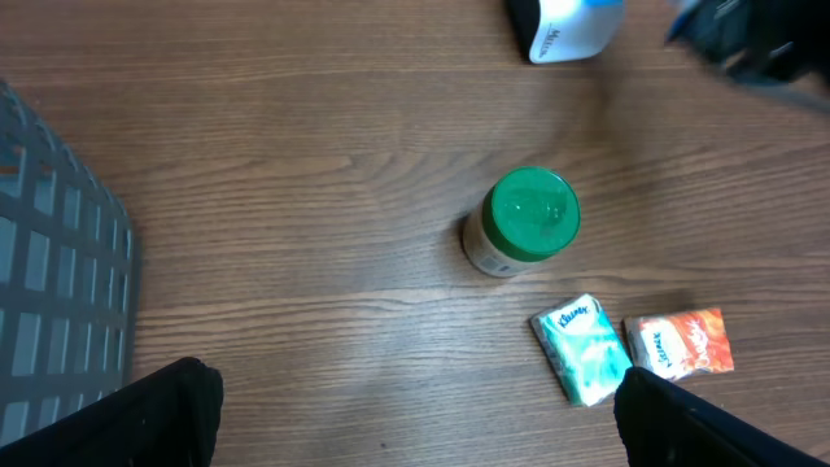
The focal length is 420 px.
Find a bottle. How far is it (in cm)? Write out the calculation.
Location: (566, 27)
Endpoints: (516, 31), (615, 31)
Size in the image = 615 - 516 = 99 px
Real size ≈ 9.5 cm
Depth = focal length * real size / size in the image = 420 * 9.5 / 99 = 40.3 cm
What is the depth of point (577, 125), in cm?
41.8
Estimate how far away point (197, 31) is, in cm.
39.3
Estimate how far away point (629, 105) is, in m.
0.433
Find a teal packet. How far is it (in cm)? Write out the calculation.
Location: (584, 348)
Endpoints: (563, 306), (607, 396)
Size in the image = sqrt((607 - 563)^2 + (396 - 306)^2) = 100 px
Real size ≈ 7.4 cm
Depth = focal length * real size / size in the image = 420 * 7.4 / 100 = 31.1 cm
